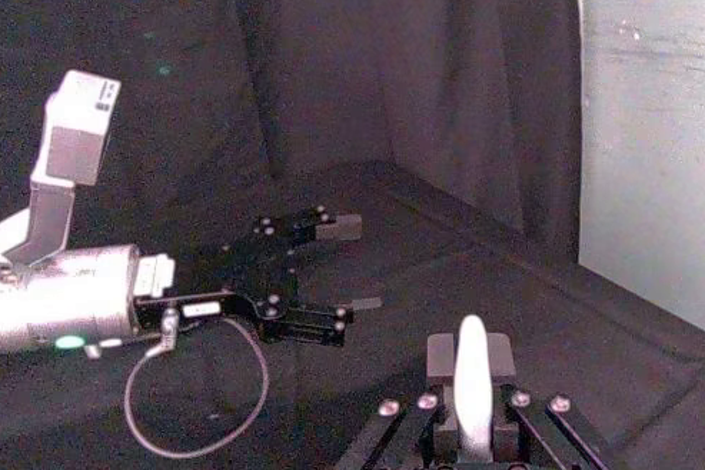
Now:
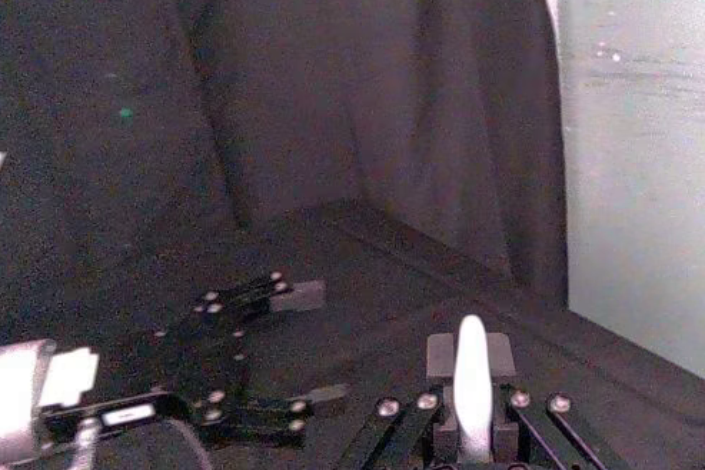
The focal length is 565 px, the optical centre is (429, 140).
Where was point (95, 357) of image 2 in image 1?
[172, 262]
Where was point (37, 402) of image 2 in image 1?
[131, 291]
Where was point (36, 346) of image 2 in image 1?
[127, 249]
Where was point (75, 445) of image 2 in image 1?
[156, 332]
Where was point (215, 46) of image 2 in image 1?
[259, 10]
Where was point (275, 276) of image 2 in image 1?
[319, 209]
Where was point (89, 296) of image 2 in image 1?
[141, 233]
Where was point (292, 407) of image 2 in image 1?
[336, 312]
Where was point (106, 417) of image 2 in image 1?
[184, 309]
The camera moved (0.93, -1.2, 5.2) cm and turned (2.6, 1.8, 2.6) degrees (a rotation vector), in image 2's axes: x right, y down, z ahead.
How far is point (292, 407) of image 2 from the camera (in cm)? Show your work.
In image 1: (336, 312)
Lens distortion: small
Without the rotation = (336, 312) rotated by (-2.6, -1.8, -2.6) degrees = (325, 346)
Shift in y = 346 - 407 = -61 px
Pixels from centre = 346 - 140 = 206 px
Depth = (focal length * move down - pixels from centre * move ahead) / shift = (565 * (-1.2) - 206 * 5.2) / (-61) = (-678 - 1071.2) / (-61) = -1749.2 / (-61) = 28.7 cm
